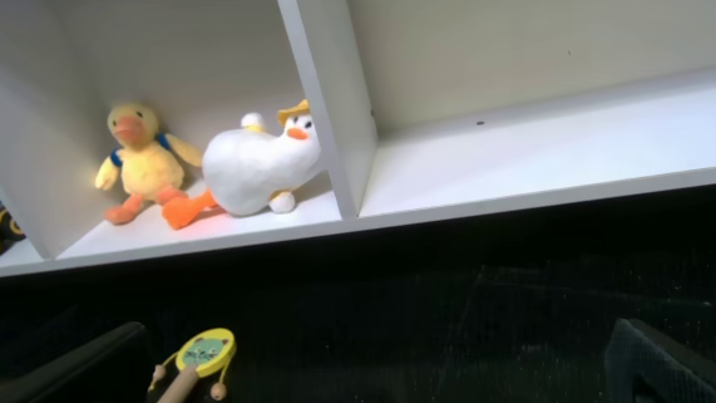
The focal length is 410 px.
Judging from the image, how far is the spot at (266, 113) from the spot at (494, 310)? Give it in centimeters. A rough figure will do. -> Roughly 32 centimetres in a straight line.
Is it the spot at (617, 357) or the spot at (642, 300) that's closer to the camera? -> The spot at (617, 357) is closer.
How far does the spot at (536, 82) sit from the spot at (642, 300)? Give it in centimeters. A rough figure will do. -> Roughly 25 centimetres.
